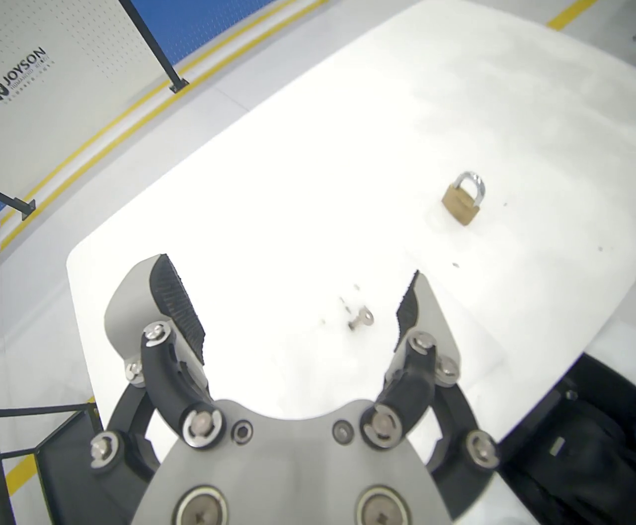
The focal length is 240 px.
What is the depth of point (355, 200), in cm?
33.3
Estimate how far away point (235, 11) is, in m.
1.619
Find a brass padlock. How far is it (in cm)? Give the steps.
Pixel: (462, 207)
Edges: (452, 183), (479, 209)
Span in the image = sqrt((479 - 452)**2 + (209 - 183)**2) = 37 px
True span ~ 4.2 cm
Depth = focal length * true span / span in the image = 240 * 4.2 / 37 = 27.2 cm
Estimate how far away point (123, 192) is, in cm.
143.7
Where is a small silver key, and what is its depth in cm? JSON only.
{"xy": [365, 317], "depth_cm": 27.3}
